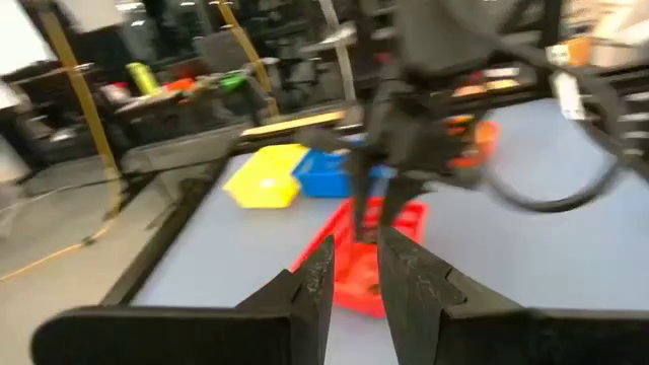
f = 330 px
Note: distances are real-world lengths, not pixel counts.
As the crow flies, point (565,231) to point (85,196) is 3.86 metres.
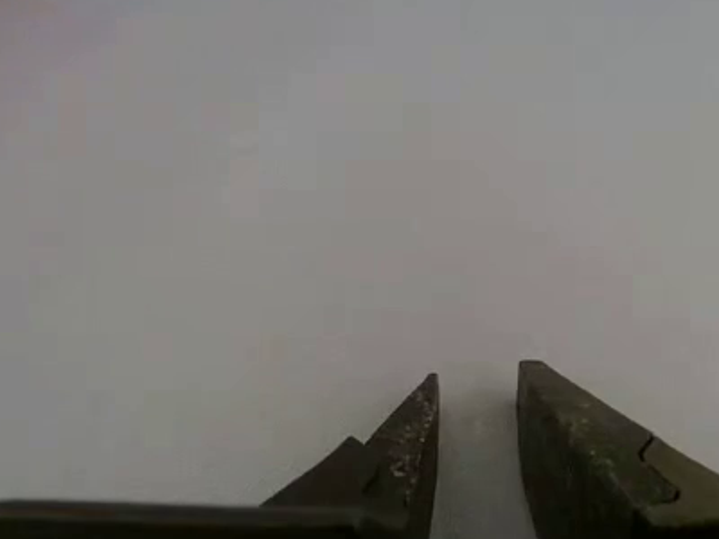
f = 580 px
As the crow flies, point (302,347) to point (500,33) is 0.12 metres.
